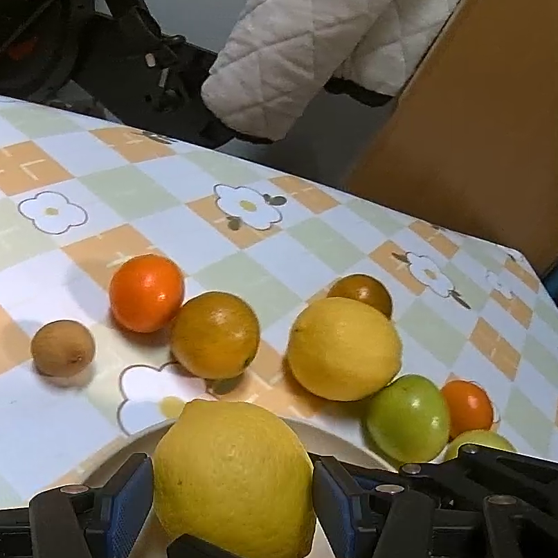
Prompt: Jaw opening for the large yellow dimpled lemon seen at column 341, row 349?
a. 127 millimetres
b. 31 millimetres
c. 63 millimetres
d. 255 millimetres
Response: c.

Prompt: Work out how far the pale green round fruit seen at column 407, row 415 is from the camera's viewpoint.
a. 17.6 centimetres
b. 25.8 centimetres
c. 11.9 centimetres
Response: b.

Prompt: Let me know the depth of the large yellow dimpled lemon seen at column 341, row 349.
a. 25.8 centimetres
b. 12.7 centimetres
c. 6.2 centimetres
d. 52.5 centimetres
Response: a.

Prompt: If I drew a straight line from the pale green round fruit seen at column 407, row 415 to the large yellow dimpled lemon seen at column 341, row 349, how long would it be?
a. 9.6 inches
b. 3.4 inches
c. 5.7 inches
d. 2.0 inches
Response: d.

